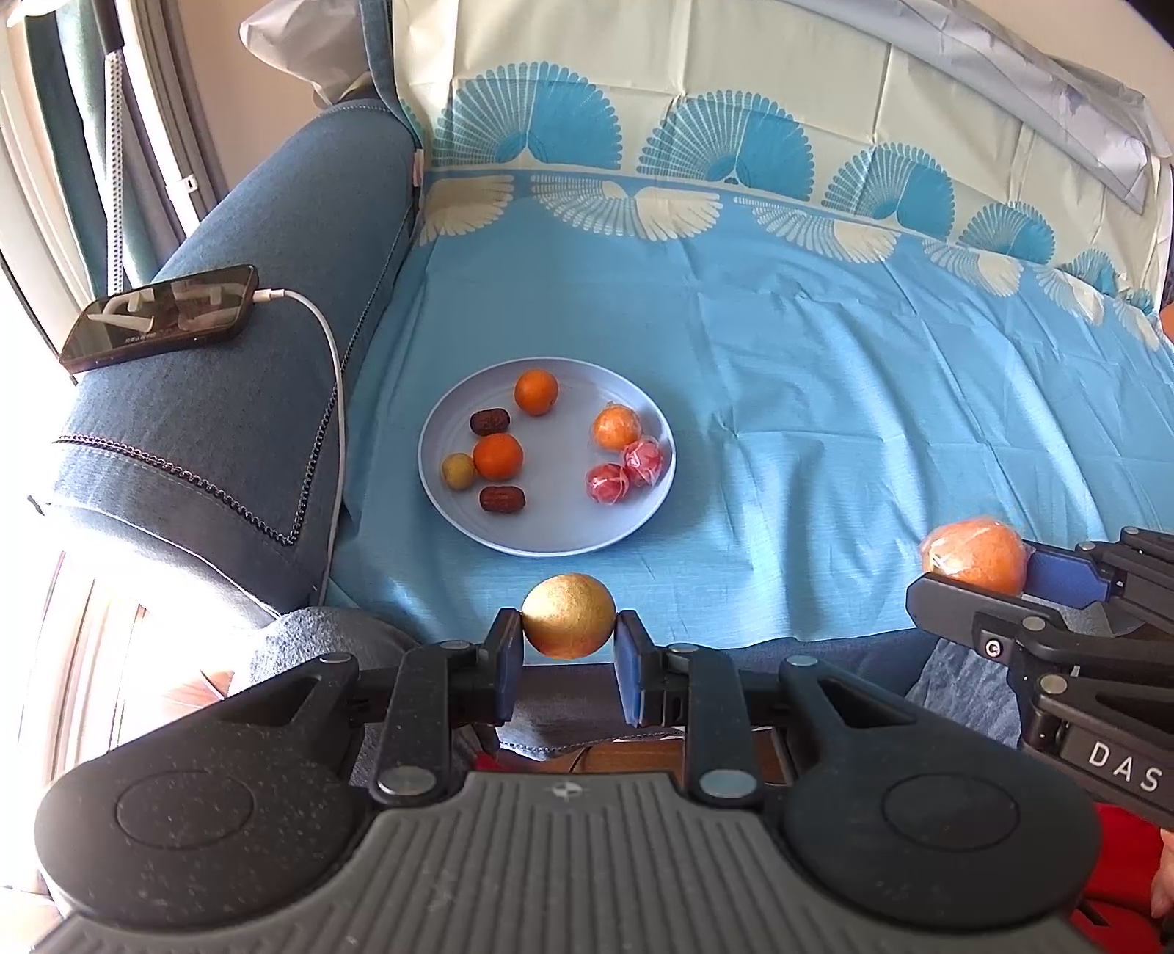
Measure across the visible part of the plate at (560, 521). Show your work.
Physical span ≈ 20.1 cm
Edge pixels: (418, 464), (674, 450)
Span in pixels = sqrt((674 - 418)^2 + (464 - 450)^2) = 256 px
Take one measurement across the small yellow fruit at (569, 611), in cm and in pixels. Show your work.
Physical span ≈ 2.4 cm
Edge pixels: (569, 574), (569, 659)
Span in pixels = 659 - 574 = 85 px
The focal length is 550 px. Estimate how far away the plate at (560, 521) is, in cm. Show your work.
Depth = focal length * physical span / span in pixels = 550 * 20.1 / 256 = 43.2 cm
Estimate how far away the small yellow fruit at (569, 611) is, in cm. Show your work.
Depth = focal length * physical span / span in pixels = 550 * 2.4 / 85 = 15.5 cm
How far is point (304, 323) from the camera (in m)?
0.365
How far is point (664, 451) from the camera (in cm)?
43.5
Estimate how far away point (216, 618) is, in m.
0.327
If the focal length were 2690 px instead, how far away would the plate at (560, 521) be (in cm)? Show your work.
Depth = focal length * physical span / span in pixels = 2690 * 20.1 / 256 = 211.2 cm
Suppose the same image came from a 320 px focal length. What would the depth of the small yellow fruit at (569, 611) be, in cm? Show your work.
Depth = focal length * physical span / span in pixels = 320 * 2.4 / 85 = 9.0 cm
